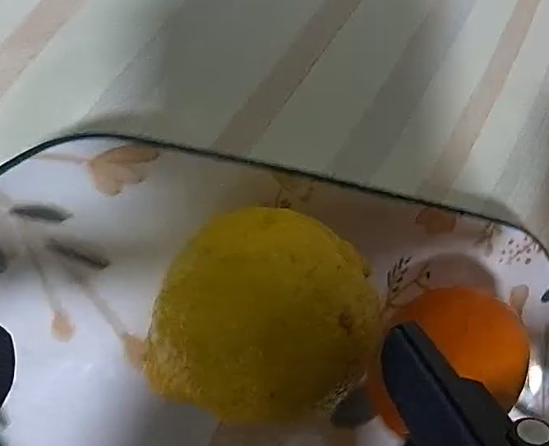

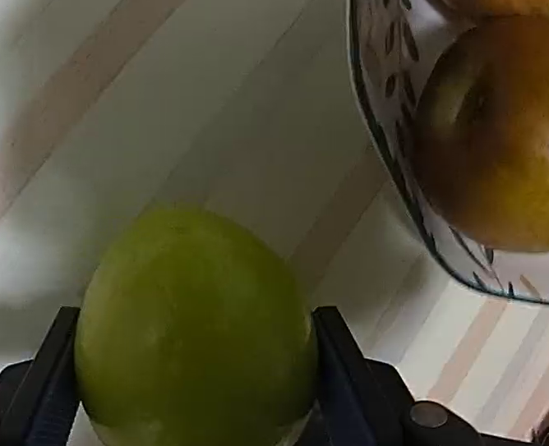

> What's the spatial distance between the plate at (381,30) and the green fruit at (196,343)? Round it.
Approximately 10 centimeters.
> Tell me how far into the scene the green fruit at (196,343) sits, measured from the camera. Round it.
9 centimeters or so.
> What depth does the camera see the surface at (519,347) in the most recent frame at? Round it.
The surface at (519,347) in the most recent frame sits about 19 centimeters away.
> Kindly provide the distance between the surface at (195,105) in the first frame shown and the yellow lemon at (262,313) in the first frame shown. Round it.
8 centimeters
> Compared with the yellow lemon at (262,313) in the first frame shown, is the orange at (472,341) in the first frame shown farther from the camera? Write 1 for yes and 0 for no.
1
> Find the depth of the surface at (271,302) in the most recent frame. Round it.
Its depth is about 10 centimeters.
